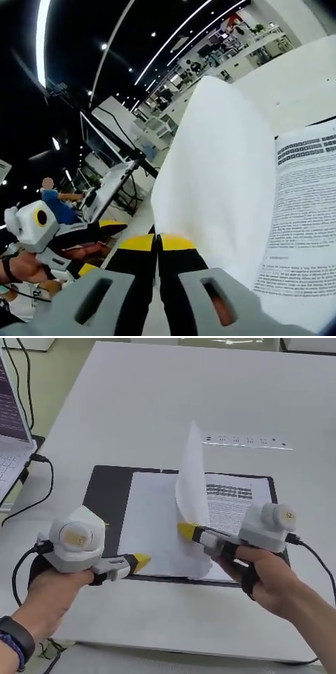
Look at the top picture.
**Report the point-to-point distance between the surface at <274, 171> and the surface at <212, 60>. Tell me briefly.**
It's about 573.3 centimeters.

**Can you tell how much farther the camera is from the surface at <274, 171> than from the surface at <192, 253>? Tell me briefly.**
About 11.1 centimeters further away.

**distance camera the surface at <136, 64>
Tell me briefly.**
Approximately 401.2 centimeters.

